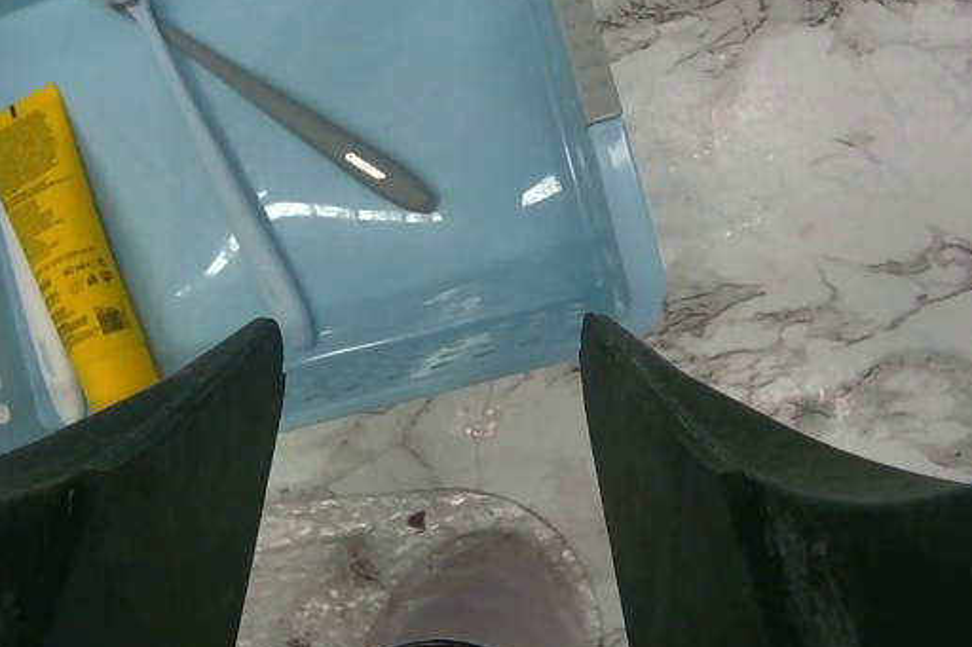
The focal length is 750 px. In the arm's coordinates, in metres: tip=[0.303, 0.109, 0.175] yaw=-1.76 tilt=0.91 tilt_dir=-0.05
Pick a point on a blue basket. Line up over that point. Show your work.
Blue basket: pixel (574, 6)
Where the gripper would land: (515, 295)
Gap right in the image ≈ 0.028 m
Gap up in the image ≈ 0.088 m
Image right, in the arm's axes = (cos(yaw), sin(yaw)) = (cos(-1.76), sin(-1.76)) = (-0.188, -0.982)
Image up, in the arm's axes = (-sin(yaw), cos(yaw)) = (0.982, -0.188)
Move = gap right * image right + gap up * image up = 0.028 * (-0.188, -0.982) + 0.088 * (0.982, -0.188) = (0.081, -0.044) m
Goal = tip + move = (0.303, 0.109) + (0.081, -0.044) = (0.384, 0.065) m
Distance to move = sqrt(0.081^2 + (-0.044)^2) = 0.092 m
Lined up already (within 0.02 m)? 0.092 >= 0.02, so no
